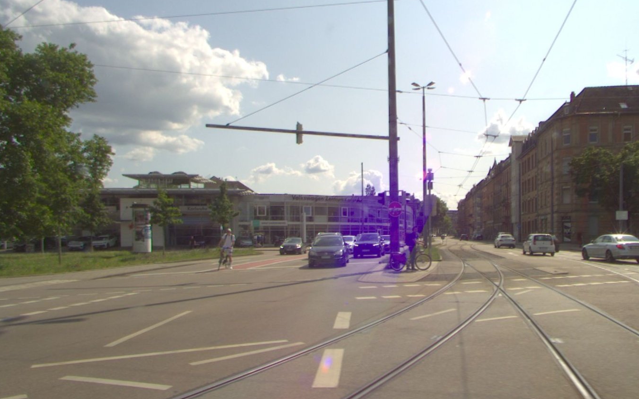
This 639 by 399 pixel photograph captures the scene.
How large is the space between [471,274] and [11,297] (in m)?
14.0

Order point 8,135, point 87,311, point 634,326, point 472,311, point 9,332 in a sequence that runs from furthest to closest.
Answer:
1. point 8,135
2. point 87,311
3. point 472,311
4. point 9,332
5. point 634,326

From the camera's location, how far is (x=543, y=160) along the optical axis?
63.5m

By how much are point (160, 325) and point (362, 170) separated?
67318mm

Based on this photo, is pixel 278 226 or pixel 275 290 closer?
pixel 275 290

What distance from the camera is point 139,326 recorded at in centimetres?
781

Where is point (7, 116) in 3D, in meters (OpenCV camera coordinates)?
(-21.43, -5.41, 35.59)

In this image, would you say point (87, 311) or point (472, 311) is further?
point (87, 311)

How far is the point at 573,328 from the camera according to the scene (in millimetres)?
6911

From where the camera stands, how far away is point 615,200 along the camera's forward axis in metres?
47.2

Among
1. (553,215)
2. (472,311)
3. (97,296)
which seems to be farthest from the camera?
(553,215)

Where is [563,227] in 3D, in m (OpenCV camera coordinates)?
(30.59, 3.37, 55.52)

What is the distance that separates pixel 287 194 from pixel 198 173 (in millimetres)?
13676

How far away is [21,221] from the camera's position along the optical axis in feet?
136

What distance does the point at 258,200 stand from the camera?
6795 cm

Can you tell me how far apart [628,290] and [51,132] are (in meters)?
37.4

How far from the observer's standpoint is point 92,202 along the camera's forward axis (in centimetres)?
4524

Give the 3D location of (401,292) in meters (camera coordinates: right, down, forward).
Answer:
(2.10, 2.29, 11.58)

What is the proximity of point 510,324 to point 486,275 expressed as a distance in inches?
372

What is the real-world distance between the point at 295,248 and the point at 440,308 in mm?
30035

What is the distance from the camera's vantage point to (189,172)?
7133 centimetres

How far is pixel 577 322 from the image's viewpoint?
7.45m

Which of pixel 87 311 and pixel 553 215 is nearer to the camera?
pixel 87 311
